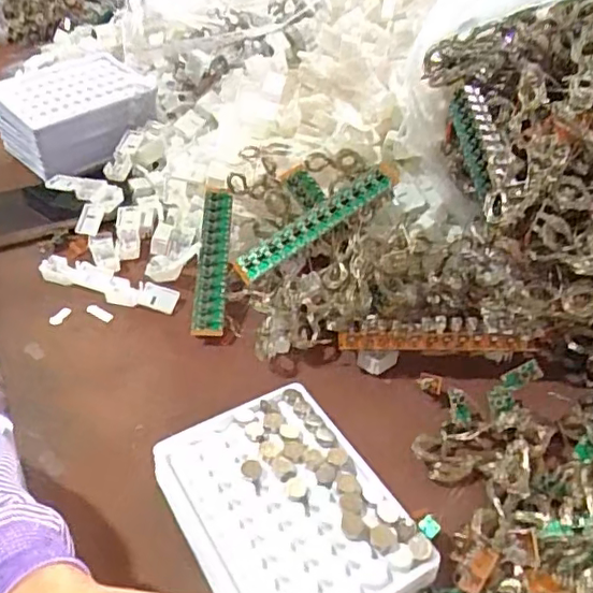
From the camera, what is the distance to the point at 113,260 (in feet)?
1.642

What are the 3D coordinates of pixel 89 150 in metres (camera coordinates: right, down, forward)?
(-0.198, -0.140, 0.582)

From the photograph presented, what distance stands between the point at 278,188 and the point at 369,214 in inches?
3.10

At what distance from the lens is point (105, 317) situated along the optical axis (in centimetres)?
45.3

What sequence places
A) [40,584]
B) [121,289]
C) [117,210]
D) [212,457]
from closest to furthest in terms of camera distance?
[40,584] < [212,457] < [121,289] < [117,210]

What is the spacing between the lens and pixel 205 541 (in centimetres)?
29.7

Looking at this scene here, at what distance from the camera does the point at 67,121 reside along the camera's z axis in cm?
56.3

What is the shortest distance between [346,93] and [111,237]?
24.9cm

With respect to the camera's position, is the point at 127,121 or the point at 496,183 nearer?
the point at 496,183

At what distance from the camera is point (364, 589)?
27.8 cm

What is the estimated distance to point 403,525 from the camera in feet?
0.979

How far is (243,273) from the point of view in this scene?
1.382 feet

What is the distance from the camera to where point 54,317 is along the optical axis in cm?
45.1

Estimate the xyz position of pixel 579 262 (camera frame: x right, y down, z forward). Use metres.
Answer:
(0.171, -0.020, 0.367)

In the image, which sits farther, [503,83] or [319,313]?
[503,83]

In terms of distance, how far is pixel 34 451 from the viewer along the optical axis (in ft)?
1.190

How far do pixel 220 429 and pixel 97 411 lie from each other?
97mm

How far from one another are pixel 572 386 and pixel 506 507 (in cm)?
12.3

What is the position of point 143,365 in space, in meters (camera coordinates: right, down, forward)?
(-0.104, 0.047, 0.413)

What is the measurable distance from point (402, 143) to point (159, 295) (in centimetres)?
24.2

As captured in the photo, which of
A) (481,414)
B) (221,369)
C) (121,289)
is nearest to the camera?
(481,414)

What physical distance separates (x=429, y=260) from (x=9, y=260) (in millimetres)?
344

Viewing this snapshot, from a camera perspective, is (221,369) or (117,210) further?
(117,210)
